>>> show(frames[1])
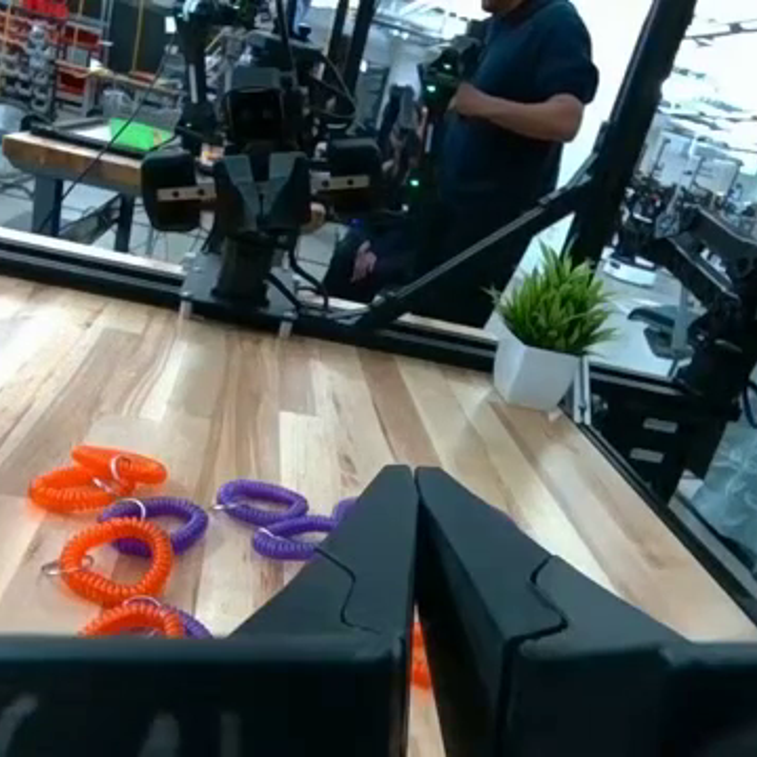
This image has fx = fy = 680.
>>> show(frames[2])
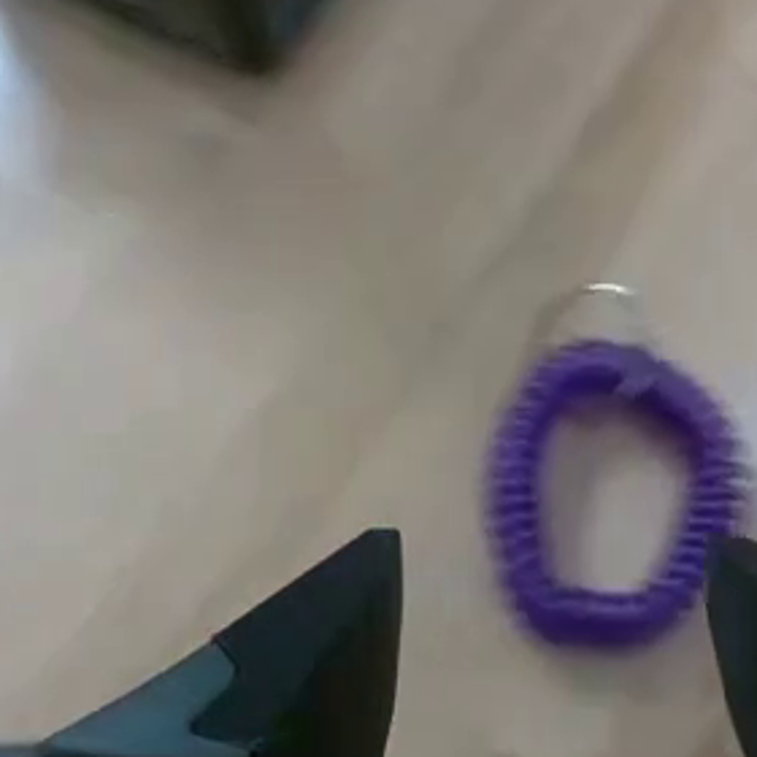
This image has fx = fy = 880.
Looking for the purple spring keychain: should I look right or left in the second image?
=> right
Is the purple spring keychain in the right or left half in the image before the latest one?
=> left
